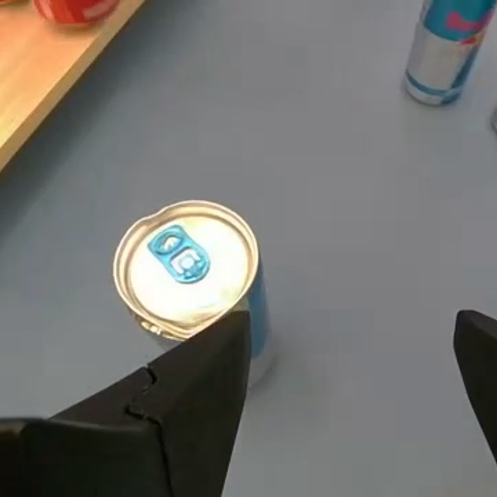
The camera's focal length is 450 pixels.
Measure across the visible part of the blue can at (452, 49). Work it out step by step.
True span ~ 5.0 cm
Opposite edges: (414, 36), (475, 57)
Apparent span = sqrt((475 - 414)**2 + (57 - 36)**2) = 65 px
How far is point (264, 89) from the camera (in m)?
0.383
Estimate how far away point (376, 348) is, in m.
0.279
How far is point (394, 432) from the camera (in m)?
0.256
